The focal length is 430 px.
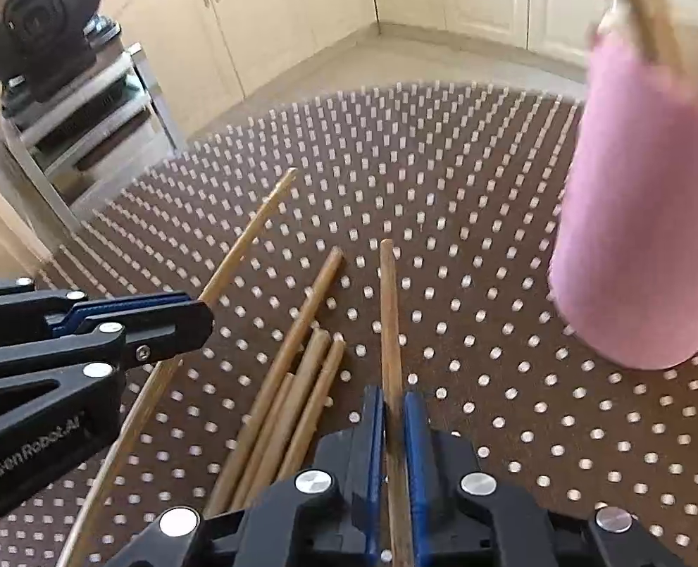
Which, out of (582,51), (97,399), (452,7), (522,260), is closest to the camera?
(97,399)

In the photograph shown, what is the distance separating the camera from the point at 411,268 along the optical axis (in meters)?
0.19

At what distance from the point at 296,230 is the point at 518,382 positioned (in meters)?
0.13

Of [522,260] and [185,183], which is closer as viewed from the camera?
[522,260]

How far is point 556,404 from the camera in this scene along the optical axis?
0.14 m

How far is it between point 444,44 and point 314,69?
0.60 meters

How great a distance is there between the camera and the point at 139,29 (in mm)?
1126

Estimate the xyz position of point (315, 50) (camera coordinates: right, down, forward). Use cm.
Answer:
(-16.9, -103.5, 174.0)

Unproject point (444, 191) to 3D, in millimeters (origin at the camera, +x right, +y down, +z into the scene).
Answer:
(47, -46, 211)

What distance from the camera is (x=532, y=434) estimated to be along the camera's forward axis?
0.445 feet

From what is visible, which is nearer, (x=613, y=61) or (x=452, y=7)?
(x=613, y=61)

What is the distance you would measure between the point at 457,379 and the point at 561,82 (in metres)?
1.70

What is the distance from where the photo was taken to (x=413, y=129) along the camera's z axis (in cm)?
24.7

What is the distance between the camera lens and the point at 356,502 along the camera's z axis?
7.6 centimetres

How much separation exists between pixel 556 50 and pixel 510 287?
1.75 m

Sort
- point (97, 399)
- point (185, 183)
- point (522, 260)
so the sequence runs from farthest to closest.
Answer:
point (185, 183), point (522, 260), point (97, 399)

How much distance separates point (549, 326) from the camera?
15.8 centimetres

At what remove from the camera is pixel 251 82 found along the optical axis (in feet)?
5.22

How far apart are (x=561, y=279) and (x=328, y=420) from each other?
0.10 metres

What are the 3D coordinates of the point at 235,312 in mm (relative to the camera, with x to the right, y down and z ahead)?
(-52, 13, 194)

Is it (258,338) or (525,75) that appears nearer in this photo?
(258,338)

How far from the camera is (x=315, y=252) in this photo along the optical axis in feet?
0.67
